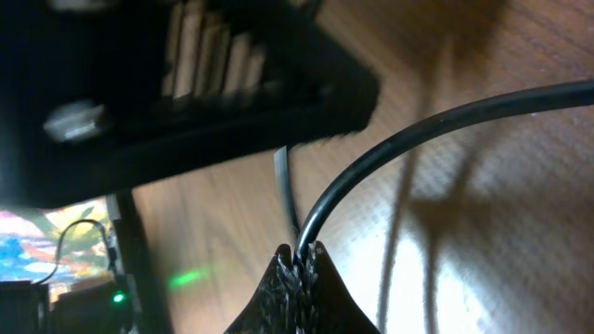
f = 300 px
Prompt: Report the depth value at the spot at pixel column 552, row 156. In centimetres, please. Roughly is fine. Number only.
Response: 8

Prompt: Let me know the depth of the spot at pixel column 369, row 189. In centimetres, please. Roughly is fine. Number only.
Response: 12

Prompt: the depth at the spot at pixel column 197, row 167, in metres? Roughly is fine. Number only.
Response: 0.07

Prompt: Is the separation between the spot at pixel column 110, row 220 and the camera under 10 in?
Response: No.

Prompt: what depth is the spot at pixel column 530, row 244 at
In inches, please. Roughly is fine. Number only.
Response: 3

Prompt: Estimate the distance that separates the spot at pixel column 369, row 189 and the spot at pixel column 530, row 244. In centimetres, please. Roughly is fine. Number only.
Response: 5

